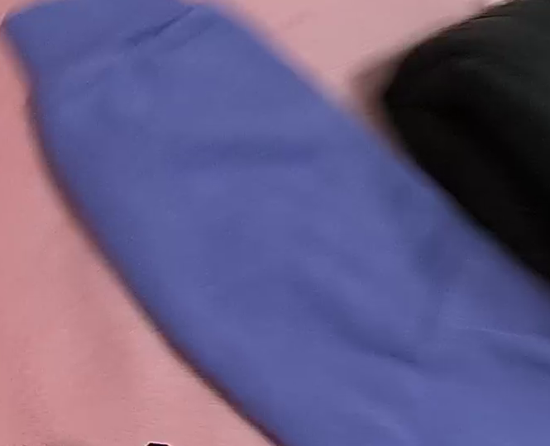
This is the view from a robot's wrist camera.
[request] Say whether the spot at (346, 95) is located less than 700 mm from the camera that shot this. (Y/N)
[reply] Y.
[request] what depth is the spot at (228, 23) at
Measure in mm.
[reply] 252 mm.
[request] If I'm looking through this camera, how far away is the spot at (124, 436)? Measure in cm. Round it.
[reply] 15 cm.
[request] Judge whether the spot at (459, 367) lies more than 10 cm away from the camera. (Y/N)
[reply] Y.
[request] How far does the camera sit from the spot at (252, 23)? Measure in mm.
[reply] 277 mm.
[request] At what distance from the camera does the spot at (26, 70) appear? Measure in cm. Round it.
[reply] 19 cm.
